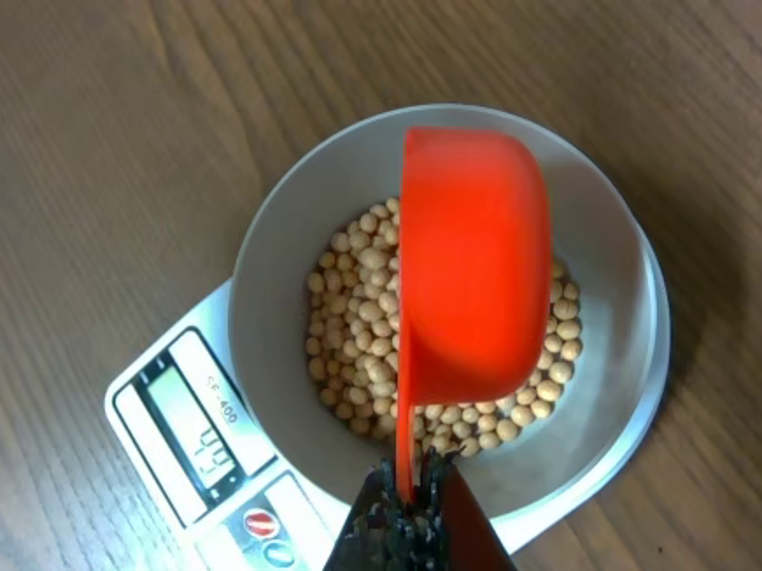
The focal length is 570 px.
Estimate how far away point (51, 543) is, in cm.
26.2
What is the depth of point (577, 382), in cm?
18.2
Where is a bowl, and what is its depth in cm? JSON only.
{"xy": [342, 177], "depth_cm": 18.2}
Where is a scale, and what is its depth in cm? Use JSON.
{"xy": [249, 514], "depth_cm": 22.8}
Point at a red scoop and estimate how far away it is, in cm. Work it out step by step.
Location: (475, 221)
Edges: (399, 314), (545, 315)
Size in pixels = sqrt((545 - 399)**2 + (315 - 314)**2) = 146 px
True size ~ 2.7 cm
Distance = focal length * true size / size in pixels = 570 * 2.7 / 146 = 10.5 cm
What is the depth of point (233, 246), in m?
0.27
